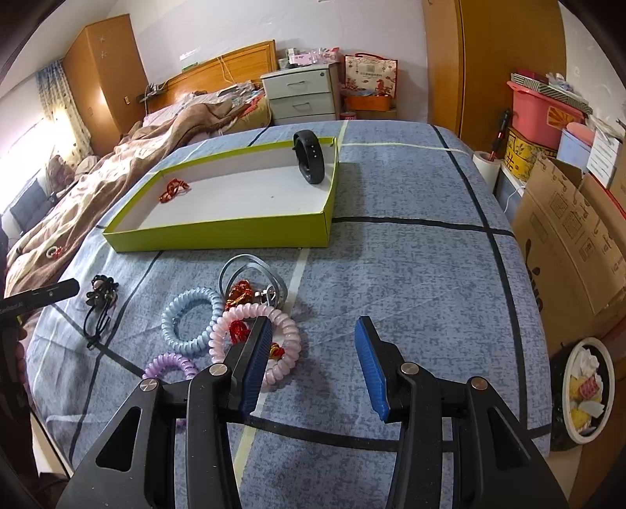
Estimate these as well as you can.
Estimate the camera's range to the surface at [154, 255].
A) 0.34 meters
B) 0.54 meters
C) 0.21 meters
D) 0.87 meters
C
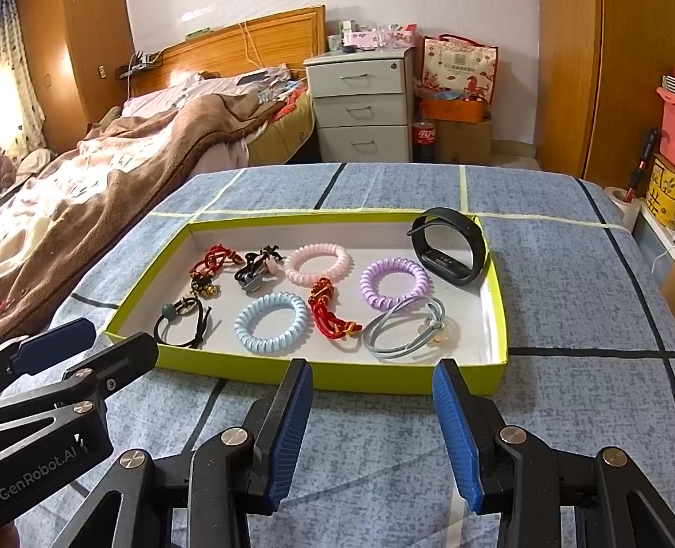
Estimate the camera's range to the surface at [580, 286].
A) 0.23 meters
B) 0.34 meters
A
